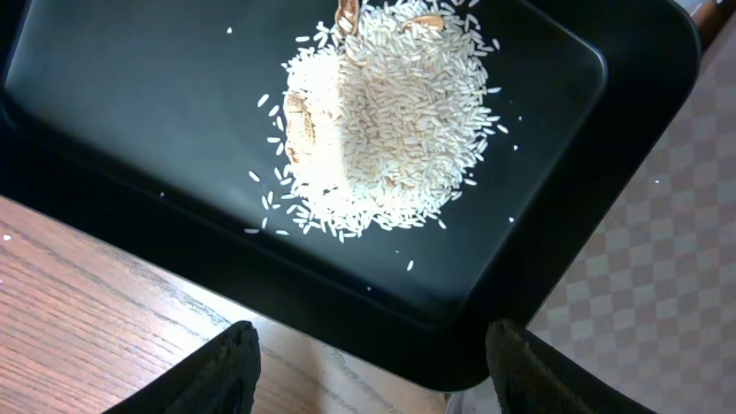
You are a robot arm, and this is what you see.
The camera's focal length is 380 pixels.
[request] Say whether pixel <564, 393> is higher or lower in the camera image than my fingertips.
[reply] Pixel <564, 393> is lower in the camera image.
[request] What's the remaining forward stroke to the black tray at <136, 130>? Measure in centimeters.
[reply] 10 centimeters more.
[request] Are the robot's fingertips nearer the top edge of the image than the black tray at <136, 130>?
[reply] No.
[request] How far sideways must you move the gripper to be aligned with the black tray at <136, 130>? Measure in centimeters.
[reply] Just about 11 centimeters left.
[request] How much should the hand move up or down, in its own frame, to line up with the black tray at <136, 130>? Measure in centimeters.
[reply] It's 3 centimeters up.
